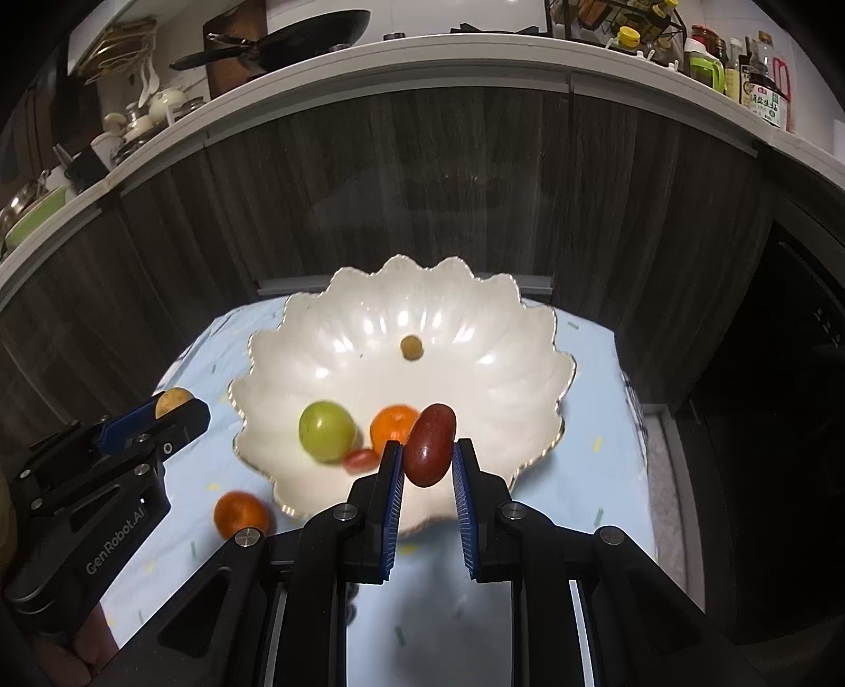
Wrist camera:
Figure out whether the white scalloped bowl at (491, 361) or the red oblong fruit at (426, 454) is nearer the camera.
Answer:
The red oblong fruit is in front.
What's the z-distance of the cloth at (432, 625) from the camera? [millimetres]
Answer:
It's about 167 mm away.
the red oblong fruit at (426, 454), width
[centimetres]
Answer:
Maybe 1.6 cm.
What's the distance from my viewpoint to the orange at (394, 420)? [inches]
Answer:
It's 9.4 in away.
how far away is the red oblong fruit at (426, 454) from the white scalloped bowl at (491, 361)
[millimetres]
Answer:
They're about 218 mm apart.
